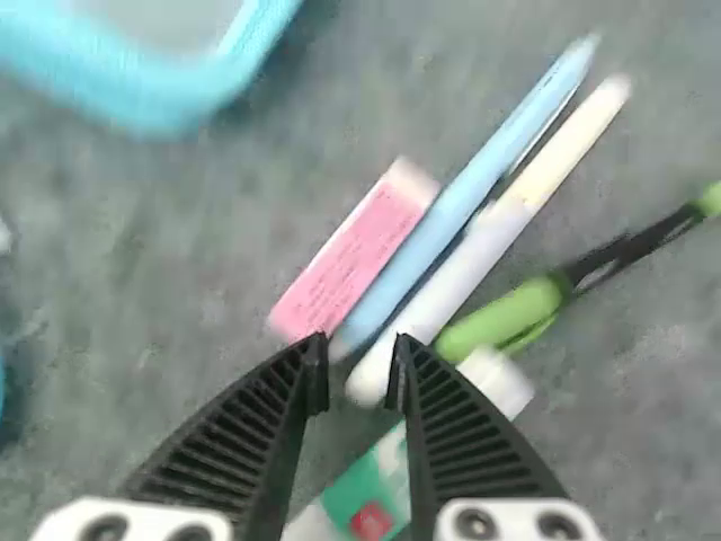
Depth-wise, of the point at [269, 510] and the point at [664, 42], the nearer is the point at [269, 510].
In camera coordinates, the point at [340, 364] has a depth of 5.6 inches.
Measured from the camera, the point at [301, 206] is 5.5 inches away.
